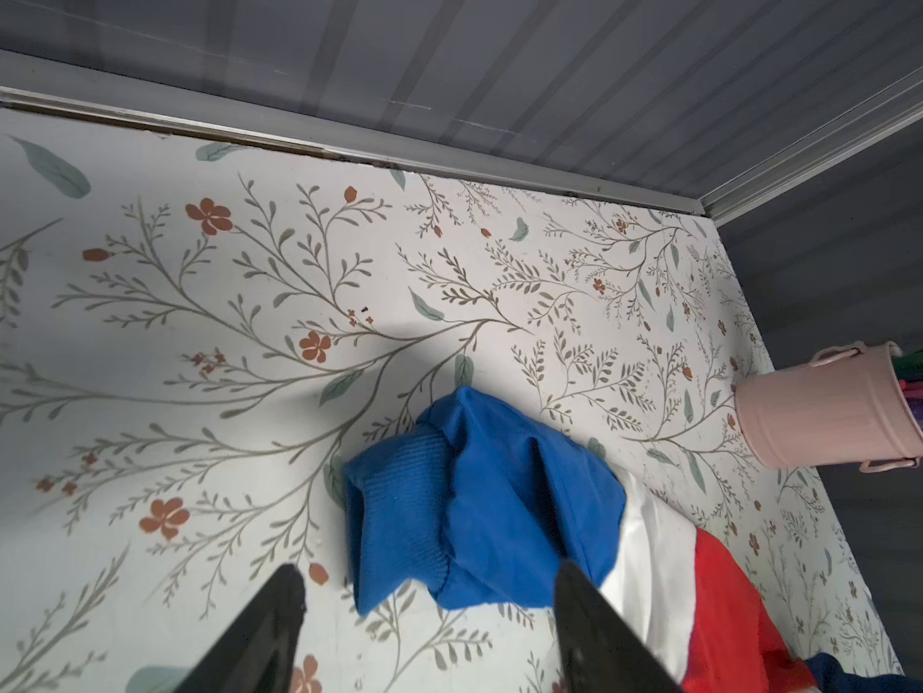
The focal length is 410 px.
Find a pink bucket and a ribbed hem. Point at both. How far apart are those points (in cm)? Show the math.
Pink bucket: pixel (823, 413), depth ≈ 36.4 cm
Ribbed hem: pixel (398, 478), depth ≈ 16.8 cm
Difference across the image ≈ 36.6 cm
Depth difference = 36.4 − 16.8 = 19.6 cm
Distance = √(difference across the image² + depth difference²) = √(36.6² + 19.6²) = 41.5 cm
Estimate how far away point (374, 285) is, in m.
0.234
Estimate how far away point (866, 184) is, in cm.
48.0
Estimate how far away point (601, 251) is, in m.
0.373
